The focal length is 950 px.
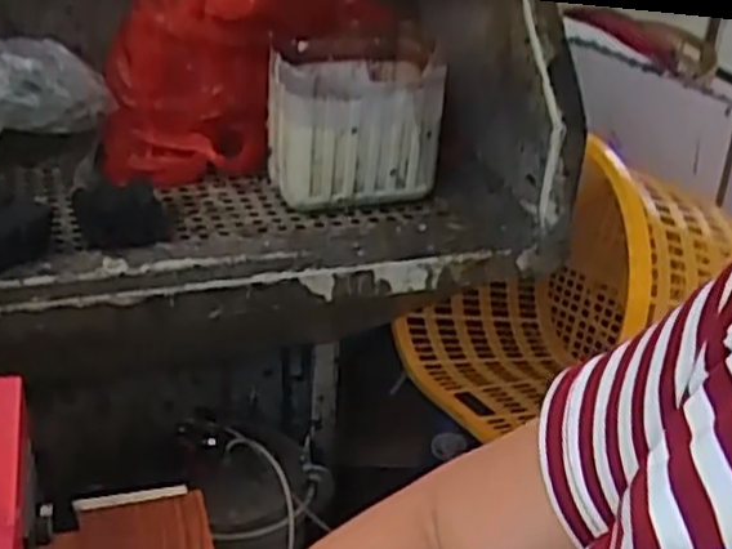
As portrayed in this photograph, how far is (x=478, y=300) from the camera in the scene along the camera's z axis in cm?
156.9

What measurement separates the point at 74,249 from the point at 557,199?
544mm

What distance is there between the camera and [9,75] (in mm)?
1033

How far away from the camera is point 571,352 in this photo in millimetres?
1629

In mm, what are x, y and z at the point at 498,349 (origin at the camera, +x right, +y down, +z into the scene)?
(229, 130, 1641)

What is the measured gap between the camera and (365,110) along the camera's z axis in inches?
41.69

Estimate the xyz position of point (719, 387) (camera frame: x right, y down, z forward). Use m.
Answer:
(0.100, 0.032, 0.268)

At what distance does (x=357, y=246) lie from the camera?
1.094m

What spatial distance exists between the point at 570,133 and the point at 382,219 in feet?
0.832

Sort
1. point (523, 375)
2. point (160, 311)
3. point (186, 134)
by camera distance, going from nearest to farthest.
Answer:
1. point (160, 311)
2. point (186, 134)
3. point (523, 375)

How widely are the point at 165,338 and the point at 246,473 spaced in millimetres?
407

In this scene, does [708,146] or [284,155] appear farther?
[708,146]

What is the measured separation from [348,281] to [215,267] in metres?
0.145

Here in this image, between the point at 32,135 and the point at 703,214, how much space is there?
87.1cm

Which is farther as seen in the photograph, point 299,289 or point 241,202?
point 241,202

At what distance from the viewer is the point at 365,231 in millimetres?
1120

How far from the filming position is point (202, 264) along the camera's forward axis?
1028 millimetres

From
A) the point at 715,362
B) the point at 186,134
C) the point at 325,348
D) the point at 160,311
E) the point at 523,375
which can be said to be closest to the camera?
the point at 715,362

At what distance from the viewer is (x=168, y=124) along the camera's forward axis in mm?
1183

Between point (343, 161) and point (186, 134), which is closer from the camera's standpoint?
point (343, 161)

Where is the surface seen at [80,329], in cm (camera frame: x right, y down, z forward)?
(-30.4, 5.8, 100.3)

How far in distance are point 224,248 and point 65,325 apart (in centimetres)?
19.5

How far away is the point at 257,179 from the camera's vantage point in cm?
127.1
